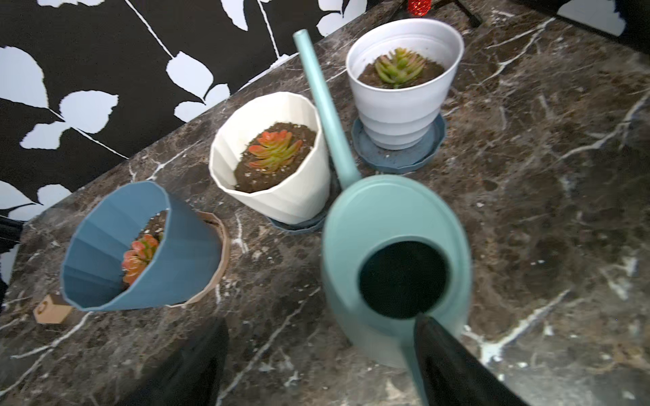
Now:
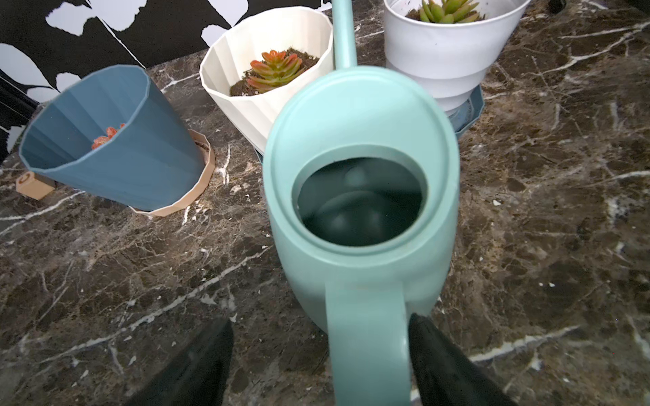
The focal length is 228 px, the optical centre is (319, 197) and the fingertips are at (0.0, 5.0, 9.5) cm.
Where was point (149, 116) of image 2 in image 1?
[177, 226]
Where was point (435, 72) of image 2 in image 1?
[403, 118]
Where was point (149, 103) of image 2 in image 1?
[174, 214]
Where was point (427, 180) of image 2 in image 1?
[446, 255]
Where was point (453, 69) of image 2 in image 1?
[418, 113]
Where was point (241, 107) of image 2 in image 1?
[260, 198]
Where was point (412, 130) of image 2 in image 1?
[424, 218]
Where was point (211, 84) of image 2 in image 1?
[222, 180]
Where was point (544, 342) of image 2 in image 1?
[549, 310]
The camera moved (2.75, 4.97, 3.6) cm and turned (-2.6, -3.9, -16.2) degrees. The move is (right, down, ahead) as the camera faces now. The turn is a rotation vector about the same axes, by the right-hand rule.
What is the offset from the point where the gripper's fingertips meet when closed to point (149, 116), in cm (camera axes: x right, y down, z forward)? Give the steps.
In image 1: (177, 226)
Lens distortion: small, but non-square pixels can throw off triangulation
Depth ~ 22.4 cm
Right of the camera ~ -16.7 cm
Down from the camera ~ -7.4 cm
Offset = (right, down, depth) - fingertips = (-16.7, -7.4, 22.4) - (0.0, 5.0, 9.5) = (-16.7, -12.4, 12.9) cm
Between the fingers? no
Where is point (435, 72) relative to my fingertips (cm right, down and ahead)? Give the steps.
In image 1: (403, 118)
Lens distortion: small
With the camera's turn undone = (403, 118) rotated by (2.6, 3.9, 16.2) degrees = (444, 134)
Shift in y = 134 - 72 = 62 px
Pixels from centre = 134 - 197 = -63 px
Depth = (focal length * move down - pixels from centre * move ahead) / shift = (228 * 4.97 - (-63) * 3.6) / 62 = (1133.16 - (-226.8)) / 62 = 1359.96 / 62 = 21.9 cm
Right of the camera ~ 11.2 cm
Down from the camera ~ -11.3 cm
Offset = (right, down, depth) - fingertips = (11.2, -11.3, 21.9) - (0.0, 5.0, 9.5) = (11.2, -16.3, 12.4) cm
Between the fingers? no
